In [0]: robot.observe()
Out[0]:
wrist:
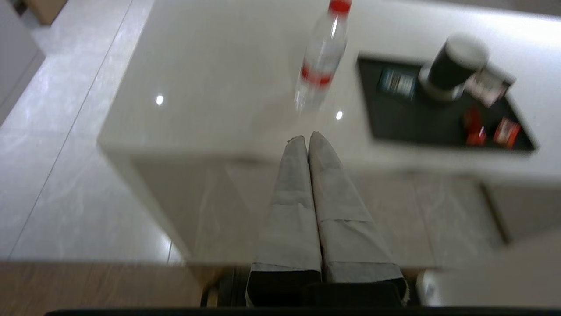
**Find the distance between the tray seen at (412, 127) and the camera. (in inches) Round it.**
23 inches

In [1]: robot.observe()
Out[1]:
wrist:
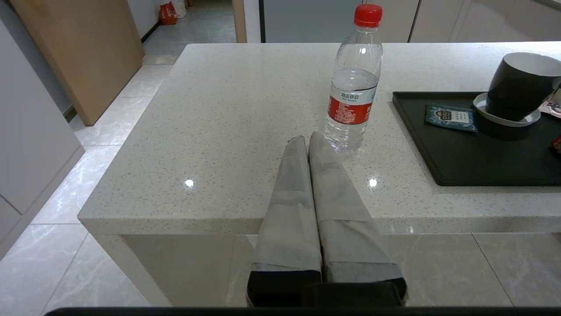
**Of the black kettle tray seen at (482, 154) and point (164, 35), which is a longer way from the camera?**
point (164, 35)

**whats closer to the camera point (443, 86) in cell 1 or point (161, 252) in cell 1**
point (161, 252) in cell 1

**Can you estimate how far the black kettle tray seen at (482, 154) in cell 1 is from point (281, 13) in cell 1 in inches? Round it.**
57 inches

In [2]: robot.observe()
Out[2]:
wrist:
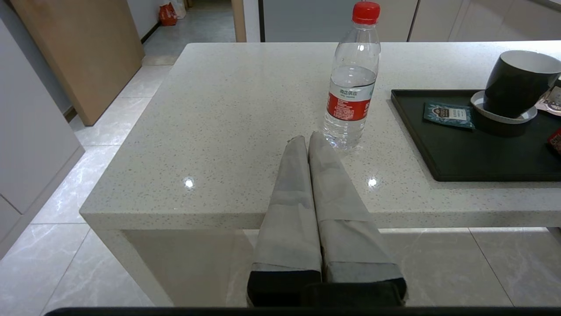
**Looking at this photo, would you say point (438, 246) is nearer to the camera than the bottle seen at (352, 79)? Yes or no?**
no

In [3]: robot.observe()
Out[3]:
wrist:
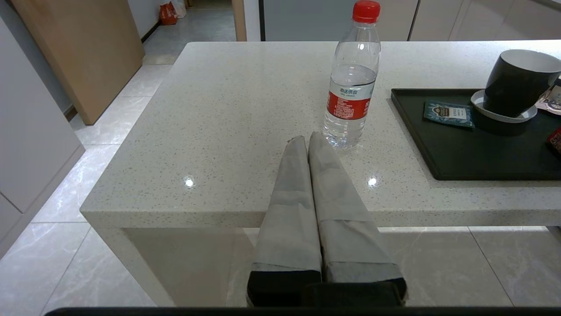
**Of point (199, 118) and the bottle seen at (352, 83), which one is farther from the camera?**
point (199, 118)

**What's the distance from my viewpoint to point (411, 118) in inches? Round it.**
20 inches

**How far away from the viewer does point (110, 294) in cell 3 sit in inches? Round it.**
43 inches

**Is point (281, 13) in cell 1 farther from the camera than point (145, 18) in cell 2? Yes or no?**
no

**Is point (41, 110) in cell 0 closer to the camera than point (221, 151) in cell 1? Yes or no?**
no

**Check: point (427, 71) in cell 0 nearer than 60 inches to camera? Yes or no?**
yes

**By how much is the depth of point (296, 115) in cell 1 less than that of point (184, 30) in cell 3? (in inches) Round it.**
94 inches

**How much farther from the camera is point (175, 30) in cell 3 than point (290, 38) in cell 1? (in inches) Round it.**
48 inches

